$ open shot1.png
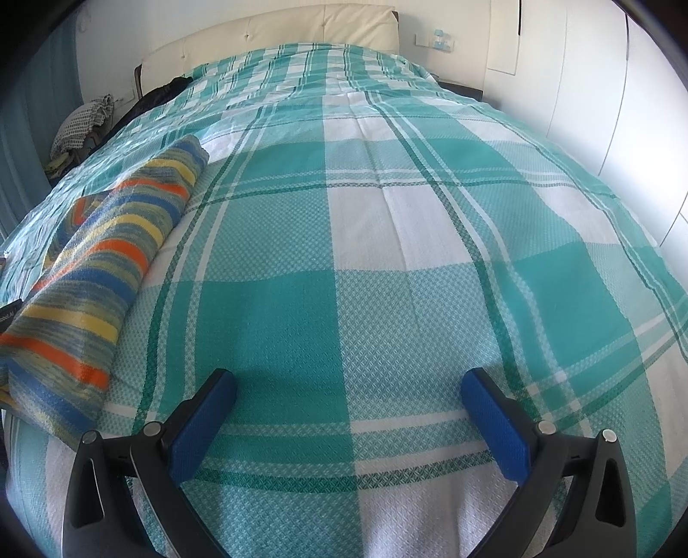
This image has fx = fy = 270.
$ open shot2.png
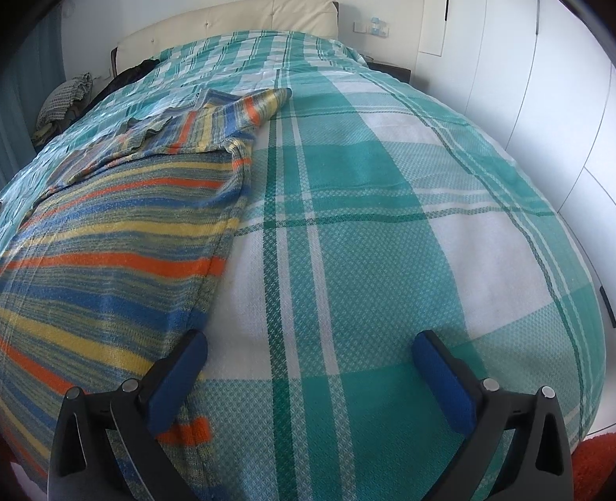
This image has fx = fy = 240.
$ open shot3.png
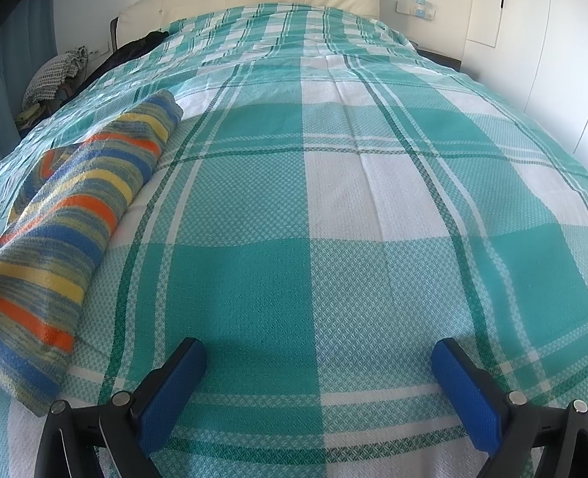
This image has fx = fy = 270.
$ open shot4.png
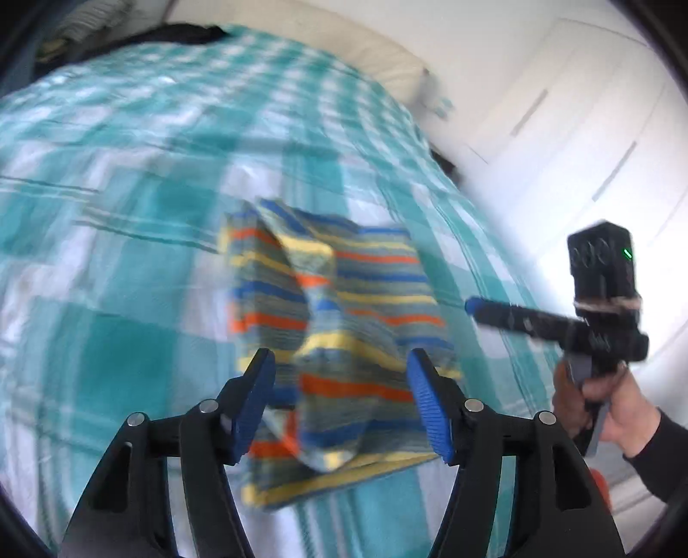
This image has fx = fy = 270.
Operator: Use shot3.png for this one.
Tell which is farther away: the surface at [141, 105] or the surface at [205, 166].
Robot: the surface at [141, 105]
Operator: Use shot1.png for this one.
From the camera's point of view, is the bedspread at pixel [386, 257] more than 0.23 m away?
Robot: no
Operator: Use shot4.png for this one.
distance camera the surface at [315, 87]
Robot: 0.912 m
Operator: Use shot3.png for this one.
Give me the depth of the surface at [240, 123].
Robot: 0.207 m
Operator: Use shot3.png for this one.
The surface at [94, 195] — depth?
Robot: 0.129 m
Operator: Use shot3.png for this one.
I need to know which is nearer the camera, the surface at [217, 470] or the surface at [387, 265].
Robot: the surface at [217, 470]
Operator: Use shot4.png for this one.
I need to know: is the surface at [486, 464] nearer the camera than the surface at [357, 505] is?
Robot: yes
